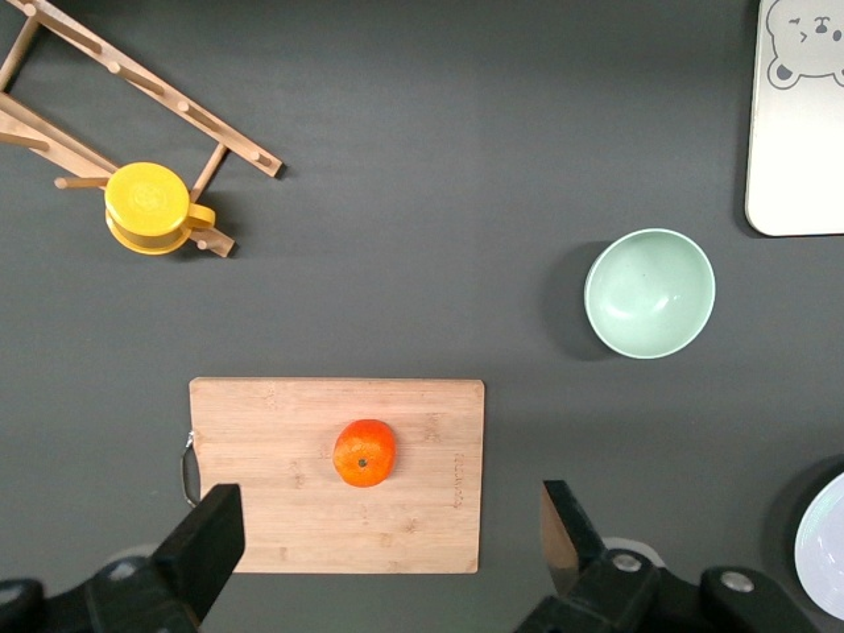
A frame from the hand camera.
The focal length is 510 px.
Question: Is the orange located at (363, 452) too wide to go between the gripper's fingers at their full opening of 10 cm?
a: Yes
b: No
Answer: b: No

Question: Hey, how would you shift the orange located at (363, 452) so it ends up where the wooden cutting board located at (264, 437) is? Use the camera's left/right, up/down and forward/back.
a: 12.1 cm to the left, 0.3 cm up, 5.6 cm forward
b: 12.1 cm to the right, 0.3 cm up, 5.6 cm forward
Answer: a: 12.1 cm to the left, 0.3 cm up, 5.6 cm forward

